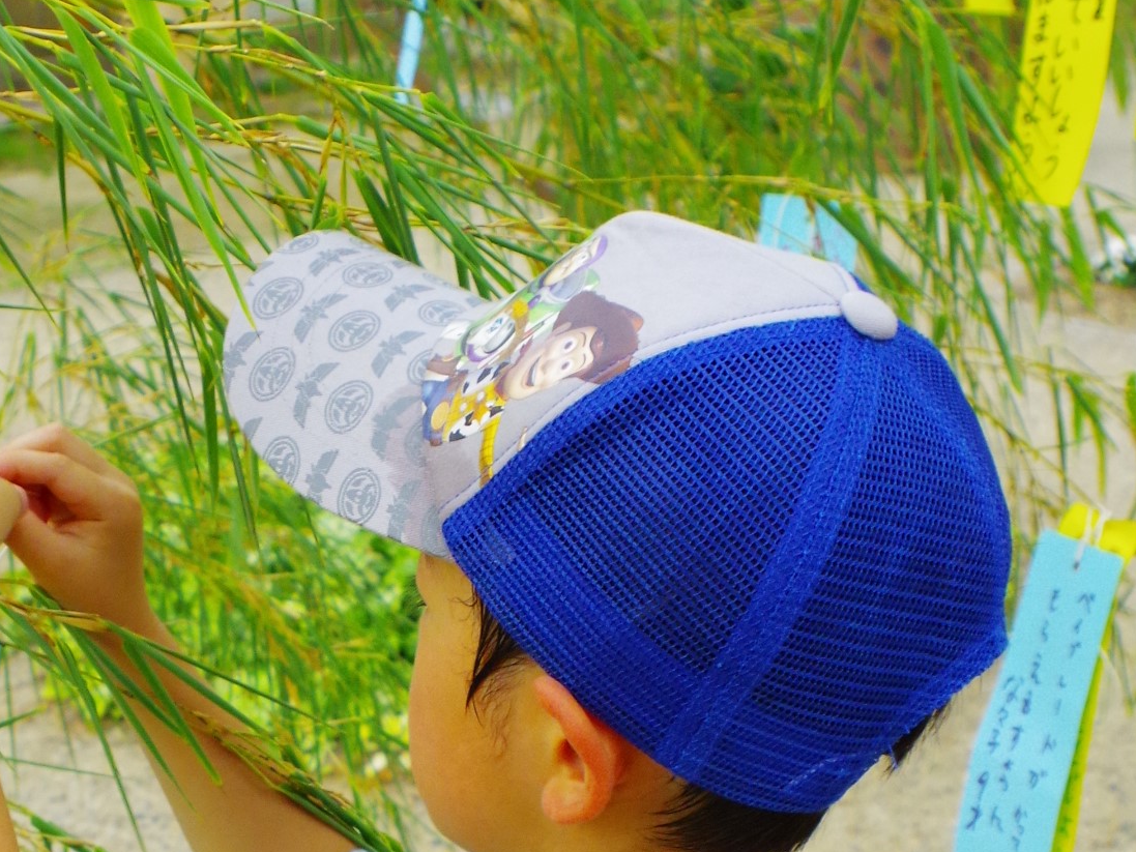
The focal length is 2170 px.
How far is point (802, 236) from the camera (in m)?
1.447
